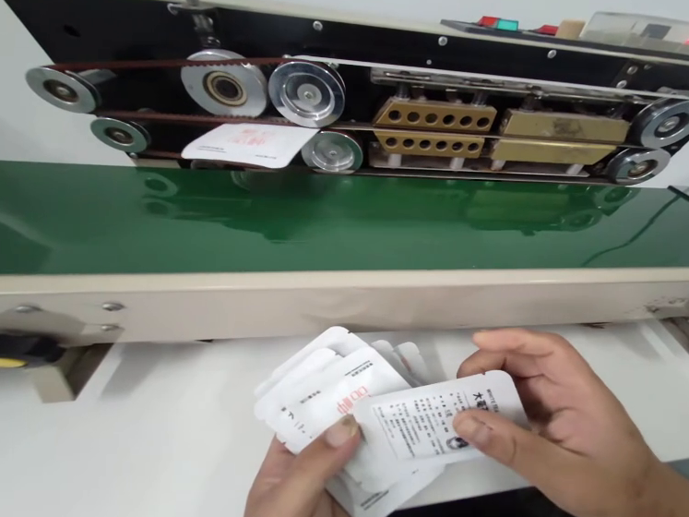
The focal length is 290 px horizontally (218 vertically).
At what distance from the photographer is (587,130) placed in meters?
0.208

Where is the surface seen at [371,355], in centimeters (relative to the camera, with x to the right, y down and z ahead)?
(1.7, 7.7, 17.6)

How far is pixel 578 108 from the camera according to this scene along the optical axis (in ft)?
0.728

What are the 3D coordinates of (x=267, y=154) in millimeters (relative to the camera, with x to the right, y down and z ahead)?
(-44, -83, 195)

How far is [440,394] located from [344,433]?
5.8cm

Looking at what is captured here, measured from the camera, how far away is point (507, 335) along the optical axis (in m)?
0.139

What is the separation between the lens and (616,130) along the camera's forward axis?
0.677 feet

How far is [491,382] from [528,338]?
0.038 m

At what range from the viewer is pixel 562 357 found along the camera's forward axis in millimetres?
126

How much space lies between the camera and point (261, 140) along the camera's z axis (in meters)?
0.208

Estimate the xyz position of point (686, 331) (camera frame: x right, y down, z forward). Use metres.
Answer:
(0.351, 0.100, 0.233)

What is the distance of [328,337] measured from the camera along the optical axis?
19.9cm

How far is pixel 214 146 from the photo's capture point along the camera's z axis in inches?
8.01

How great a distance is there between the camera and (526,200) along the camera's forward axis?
288 millimetres
